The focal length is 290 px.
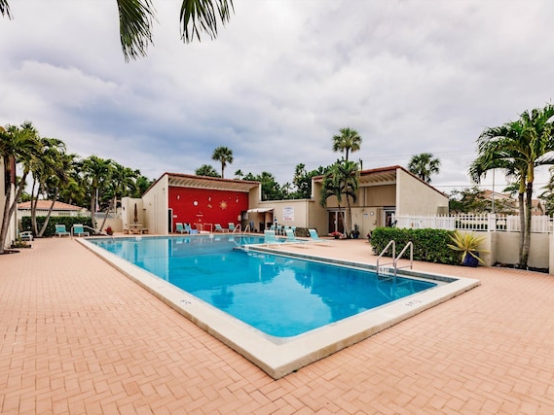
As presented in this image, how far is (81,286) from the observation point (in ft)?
21.4

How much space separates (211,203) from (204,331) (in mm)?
24917

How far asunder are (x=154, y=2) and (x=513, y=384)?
15.3 feet

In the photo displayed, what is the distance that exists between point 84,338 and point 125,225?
25.9 metres

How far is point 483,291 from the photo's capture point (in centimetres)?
645

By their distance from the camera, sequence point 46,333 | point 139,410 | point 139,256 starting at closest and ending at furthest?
1. point 139,410
2. point 46,333
3. point 139,256

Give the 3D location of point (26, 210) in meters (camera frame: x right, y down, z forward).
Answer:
(-21.79, 0.26, 24.86)

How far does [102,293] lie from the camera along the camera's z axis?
231 inches

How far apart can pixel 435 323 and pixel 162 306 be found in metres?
4.53

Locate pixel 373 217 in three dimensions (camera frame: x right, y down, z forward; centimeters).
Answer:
(778, 79, 2314)

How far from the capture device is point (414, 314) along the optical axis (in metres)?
4.73

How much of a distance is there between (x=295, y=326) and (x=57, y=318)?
3887 millimetres

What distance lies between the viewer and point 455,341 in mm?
3727

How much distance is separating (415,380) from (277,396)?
136cm

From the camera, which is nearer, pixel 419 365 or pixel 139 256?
pixel 419 365

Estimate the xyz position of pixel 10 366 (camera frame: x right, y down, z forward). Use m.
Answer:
(-2.74, 1.64, 2.93)

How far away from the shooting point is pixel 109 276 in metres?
7.58

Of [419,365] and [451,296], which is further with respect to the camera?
[451,296]

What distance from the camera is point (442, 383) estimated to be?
2729mm

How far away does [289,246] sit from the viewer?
15.9 metres

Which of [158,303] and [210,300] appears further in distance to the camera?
[210,300]

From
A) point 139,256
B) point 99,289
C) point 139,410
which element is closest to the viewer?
point 139,410

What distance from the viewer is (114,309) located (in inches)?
192
